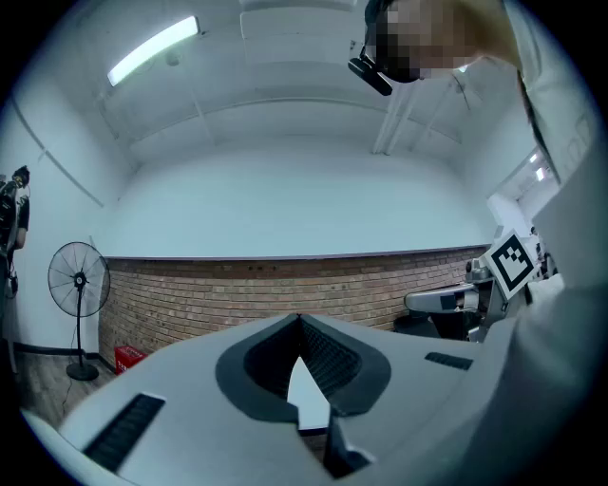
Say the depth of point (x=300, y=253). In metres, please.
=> 1.059 m or so.
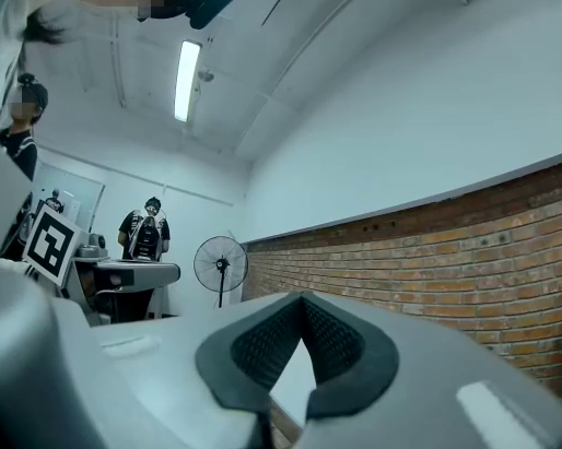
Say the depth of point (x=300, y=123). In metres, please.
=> 1.947 m or so.
